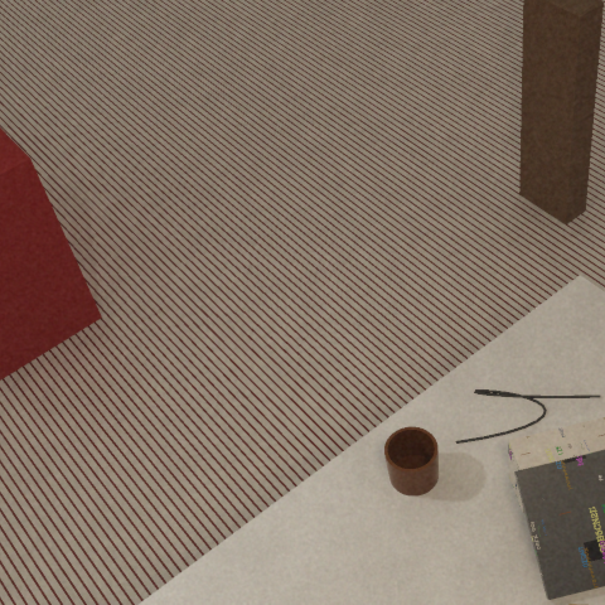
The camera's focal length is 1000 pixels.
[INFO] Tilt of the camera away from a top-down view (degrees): 43°
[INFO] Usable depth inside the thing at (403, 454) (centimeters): 5 centimetres
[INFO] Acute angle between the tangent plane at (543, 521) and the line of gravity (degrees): 55°
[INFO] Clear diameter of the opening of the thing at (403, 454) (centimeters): 5 centimetres
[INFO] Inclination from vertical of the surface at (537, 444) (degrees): 90°
